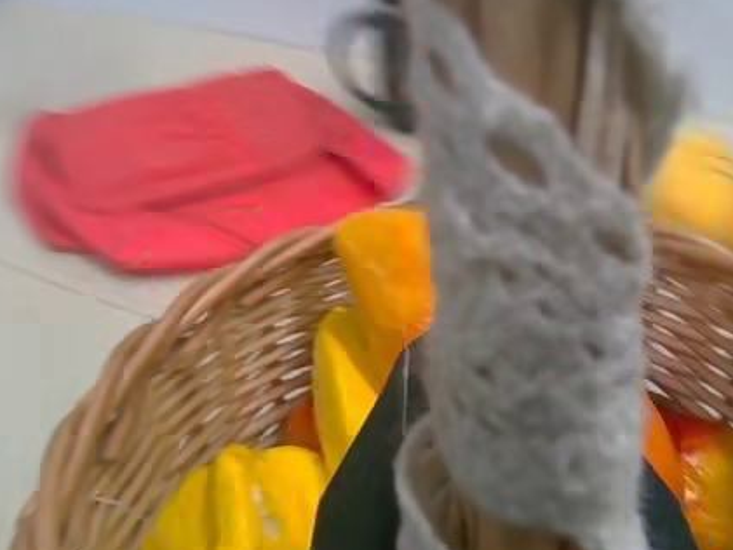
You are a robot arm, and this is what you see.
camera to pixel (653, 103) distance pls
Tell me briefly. Depth: 2.0 inches.
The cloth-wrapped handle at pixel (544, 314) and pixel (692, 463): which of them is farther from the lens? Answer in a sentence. Pixel (692, 463) is the farther one.
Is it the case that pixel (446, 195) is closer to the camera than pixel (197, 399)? yes
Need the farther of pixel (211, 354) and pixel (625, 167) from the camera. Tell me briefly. Pixel (211, 354), I'd say.
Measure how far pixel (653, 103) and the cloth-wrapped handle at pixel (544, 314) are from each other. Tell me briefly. Best guess: 0.7 inches.
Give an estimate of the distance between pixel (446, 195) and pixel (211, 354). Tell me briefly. 6.7 inches or so.
